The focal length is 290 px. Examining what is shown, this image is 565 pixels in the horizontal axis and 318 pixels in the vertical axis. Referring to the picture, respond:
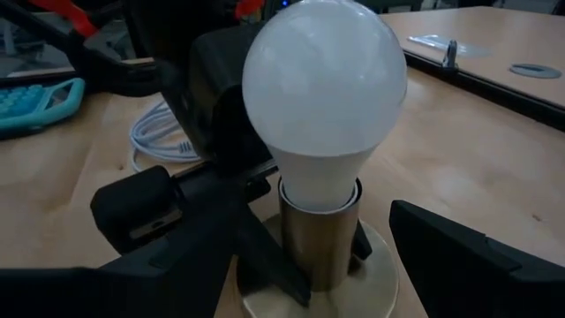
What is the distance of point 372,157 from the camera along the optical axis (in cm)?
29.4

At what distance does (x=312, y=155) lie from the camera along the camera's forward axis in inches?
3.85

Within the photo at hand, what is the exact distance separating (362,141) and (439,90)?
408 millimetres

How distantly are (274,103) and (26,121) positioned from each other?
1.282 feet

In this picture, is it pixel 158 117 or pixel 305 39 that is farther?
pixel 158 117

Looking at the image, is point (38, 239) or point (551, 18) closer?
point (38, 239)

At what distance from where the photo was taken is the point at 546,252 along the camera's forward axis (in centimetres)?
19.6

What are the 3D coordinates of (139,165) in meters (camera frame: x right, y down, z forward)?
(-0.147, 0.005, 0.291)

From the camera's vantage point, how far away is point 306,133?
0.312 ft

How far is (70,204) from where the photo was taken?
244 millimetres

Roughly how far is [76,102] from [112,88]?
0.282 ft

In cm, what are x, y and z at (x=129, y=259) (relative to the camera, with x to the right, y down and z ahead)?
(-3.4, 2.2, 6.3)

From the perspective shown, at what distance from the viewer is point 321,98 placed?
0.091 m

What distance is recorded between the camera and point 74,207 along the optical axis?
0.793ft

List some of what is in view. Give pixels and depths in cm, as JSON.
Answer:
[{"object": "lightbulb", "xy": [324, 97], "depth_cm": 9.1}]

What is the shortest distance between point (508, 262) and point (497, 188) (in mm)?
235

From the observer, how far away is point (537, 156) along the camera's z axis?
0.288 m

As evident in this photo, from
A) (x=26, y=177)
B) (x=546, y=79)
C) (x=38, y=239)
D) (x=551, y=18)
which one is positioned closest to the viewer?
(x=38, y=239)
